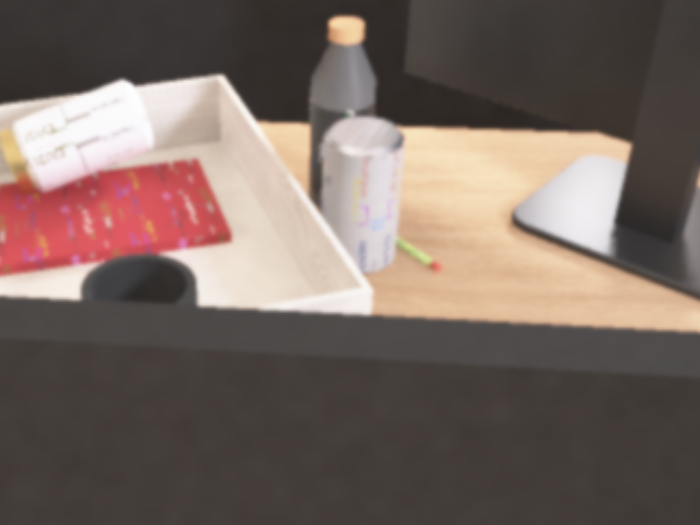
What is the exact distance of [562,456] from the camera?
0.296 meters

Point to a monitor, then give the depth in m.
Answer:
(681, 1), 0.848 m

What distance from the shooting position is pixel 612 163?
106.5 centimetres

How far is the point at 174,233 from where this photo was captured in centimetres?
91.5

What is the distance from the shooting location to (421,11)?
1029 mm

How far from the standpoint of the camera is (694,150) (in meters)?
0.895

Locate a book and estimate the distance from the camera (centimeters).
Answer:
(105, 218), 93.1 centimeters

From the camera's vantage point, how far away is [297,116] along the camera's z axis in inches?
54.42

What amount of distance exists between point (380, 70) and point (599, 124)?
17.31 inches

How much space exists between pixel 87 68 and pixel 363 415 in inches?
45.43

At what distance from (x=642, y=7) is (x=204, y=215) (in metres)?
0.414

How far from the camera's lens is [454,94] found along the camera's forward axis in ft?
4.475

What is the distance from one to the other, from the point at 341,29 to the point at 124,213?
0.844 ft

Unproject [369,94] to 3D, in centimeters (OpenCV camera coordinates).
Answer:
(1.6, -15.0, 93.1)

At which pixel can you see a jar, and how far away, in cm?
[76, 137], 92.5 cm

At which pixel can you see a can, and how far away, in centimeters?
(363, 189), 84.8 centimeters

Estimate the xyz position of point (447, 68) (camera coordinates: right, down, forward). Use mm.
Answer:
(95, -192, 1039)

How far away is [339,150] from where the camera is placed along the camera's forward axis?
83.6 cm
